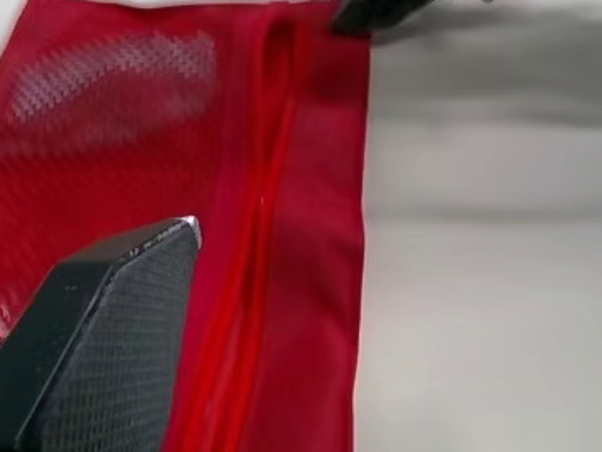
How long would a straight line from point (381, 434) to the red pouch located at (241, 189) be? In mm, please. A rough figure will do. 103mm.
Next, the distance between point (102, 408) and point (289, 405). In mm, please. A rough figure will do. 137mm.
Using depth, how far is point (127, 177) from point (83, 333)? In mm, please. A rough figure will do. 208mm.
